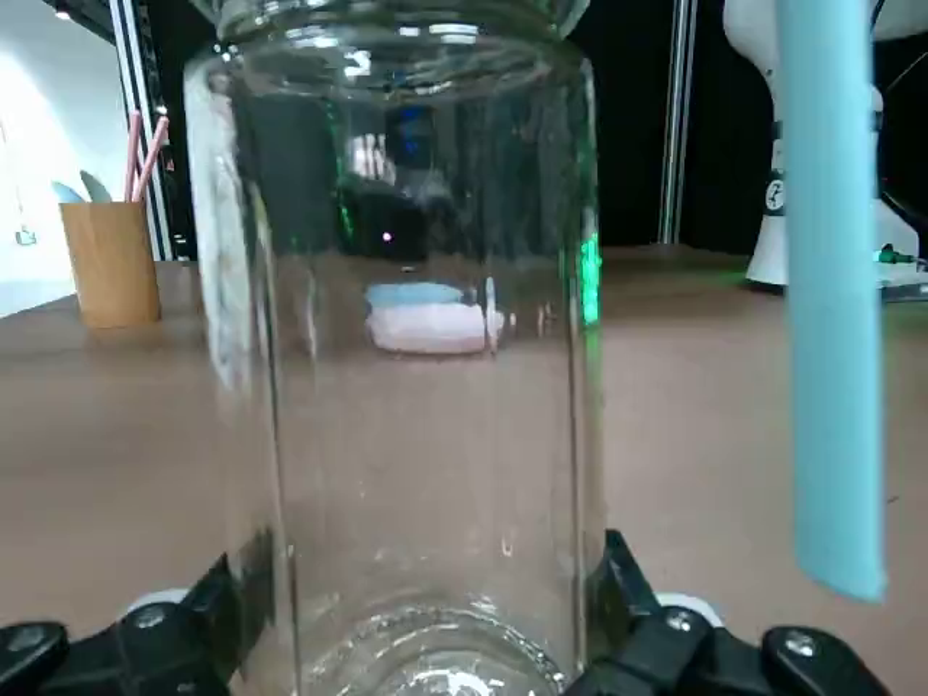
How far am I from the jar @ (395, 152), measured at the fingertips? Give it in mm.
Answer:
103mm.
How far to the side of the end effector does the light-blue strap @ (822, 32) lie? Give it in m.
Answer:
Right 0.072m.
